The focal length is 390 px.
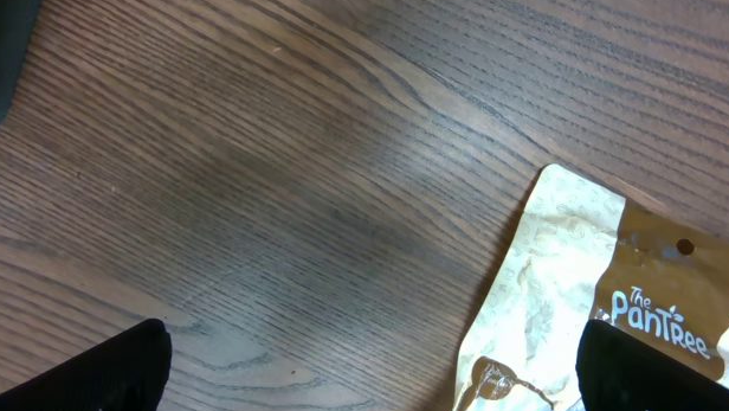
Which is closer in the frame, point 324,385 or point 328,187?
point 328,187

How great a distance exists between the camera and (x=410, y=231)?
0.19 m

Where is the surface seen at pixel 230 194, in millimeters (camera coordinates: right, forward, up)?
(-65, 187, 5)

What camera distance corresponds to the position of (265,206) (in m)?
0.19

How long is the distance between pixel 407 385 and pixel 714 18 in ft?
0.75

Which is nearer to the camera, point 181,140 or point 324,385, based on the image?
point 181,140

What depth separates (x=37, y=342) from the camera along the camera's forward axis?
0.670ft

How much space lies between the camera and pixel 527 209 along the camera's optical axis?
0.19 metres

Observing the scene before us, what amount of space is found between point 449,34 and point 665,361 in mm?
148

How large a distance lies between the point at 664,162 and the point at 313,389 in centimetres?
21.3

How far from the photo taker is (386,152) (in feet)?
0.60

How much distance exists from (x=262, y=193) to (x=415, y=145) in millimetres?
78

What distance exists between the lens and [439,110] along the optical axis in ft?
0.59

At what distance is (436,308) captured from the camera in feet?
0.65

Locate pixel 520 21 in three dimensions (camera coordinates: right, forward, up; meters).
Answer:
(0.070, 0.171, 0.082)

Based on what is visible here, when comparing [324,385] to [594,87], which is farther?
[324,385]

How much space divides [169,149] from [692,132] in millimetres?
249

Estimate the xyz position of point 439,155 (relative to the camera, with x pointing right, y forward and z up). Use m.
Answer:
(0.036, 0.183, 0.024)

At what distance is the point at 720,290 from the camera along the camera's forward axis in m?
0.18

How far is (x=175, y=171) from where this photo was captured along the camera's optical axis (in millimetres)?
185

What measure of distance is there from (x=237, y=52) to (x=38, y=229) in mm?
134
